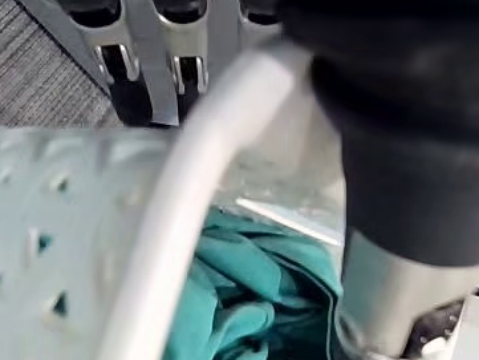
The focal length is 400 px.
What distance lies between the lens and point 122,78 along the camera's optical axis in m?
0.163

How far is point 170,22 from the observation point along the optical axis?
0.143 m

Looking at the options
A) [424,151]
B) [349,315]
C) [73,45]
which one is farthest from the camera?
[73,45]

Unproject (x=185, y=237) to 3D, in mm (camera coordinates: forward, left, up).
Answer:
(64, 9, -9)

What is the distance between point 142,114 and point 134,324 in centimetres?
14.1

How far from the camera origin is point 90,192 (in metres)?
0.080

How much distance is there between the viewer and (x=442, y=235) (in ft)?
0.210

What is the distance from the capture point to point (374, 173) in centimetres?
7.0

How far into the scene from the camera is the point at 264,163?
8.7 centimetres

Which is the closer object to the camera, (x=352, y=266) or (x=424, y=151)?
(x=424, y=151)

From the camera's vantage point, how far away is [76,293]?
2.88 inches

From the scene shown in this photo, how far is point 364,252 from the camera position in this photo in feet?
0.276

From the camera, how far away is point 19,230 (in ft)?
0.283

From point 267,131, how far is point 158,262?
3.3 centimetres

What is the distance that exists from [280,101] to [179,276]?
34 mm

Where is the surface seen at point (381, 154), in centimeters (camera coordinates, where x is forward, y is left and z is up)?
(6.5, -2.3, 0.4)

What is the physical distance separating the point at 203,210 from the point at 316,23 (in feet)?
0.107

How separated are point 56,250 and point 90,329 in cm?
2.2

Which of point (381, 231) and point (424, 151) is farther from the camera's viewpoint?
point (381, 231)

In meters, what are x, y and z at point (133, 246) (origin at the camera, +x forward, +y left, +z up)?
(0.065, 0.017, -0.011)

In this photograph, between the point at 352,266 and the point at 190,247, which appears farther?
the point at 352,266

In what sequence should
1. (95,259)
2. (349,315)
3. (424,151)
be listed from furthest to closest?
(349,315) > (95,259) > (424,151)
